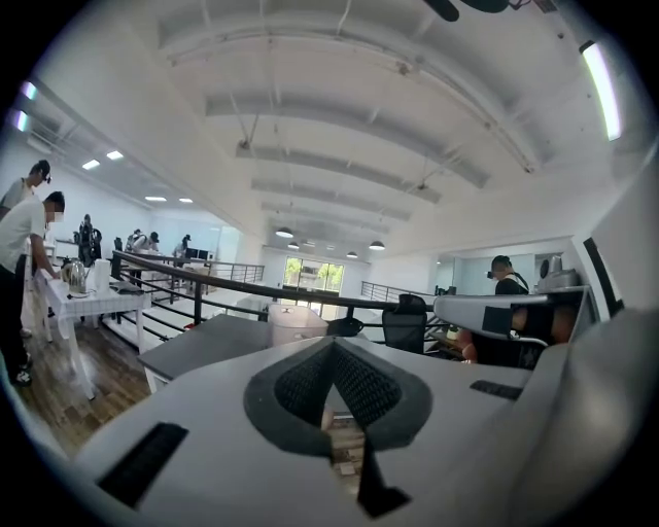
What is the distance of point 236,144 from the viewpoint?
261.6cm

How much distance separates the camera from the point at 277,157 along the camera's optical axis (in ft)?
10.162

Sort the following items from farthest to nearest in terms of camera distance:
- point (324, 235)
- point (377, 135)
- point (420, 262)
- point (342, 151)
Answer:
point (324, 235), point (420, 262), point (342, 151), point (377, 135)

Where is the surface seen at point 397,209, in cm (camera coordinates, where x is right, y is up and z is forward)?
(226.6, 181.3, 497.4)

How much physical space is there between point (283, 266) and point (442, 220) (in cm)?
617.2

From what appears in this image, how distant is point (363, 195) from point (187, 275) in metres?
4.655

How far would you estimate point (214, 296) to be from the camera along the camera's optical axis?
3576mm

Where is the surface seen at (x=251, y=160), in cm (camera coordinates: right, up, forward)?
(-197.3, 251.0, 317.0)

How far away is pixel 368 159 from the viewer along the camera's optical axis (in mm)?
2951

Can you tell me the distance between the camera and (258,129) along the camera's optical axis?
2.288m

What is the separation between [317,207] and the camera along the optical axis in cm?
551.0

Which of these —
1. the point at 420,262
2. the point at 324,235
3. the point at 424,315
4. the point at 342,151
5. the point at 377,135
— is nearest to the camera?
the point at 424,315

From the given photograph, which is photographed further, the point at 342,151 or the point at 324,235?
the point at 324,235

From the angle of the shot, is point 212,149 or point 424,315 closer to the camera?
point 424,315

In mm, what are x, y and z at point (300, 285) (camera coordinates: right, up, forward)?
(-1402, -1041, 6687)

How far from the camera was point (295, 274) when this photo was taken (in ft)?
21.815

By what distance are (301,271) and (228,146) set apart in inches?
201.44

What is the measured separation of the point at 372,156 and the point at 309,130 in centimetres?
137.8

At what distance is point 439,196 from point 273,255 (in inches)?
254.03

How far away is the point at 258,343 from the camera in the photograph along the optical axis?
80.4 centimetres

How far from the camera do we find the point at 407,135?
2.043m

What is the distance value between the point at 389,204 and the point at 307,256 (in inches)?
152.51

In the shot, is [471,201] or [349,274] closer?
[471,201]
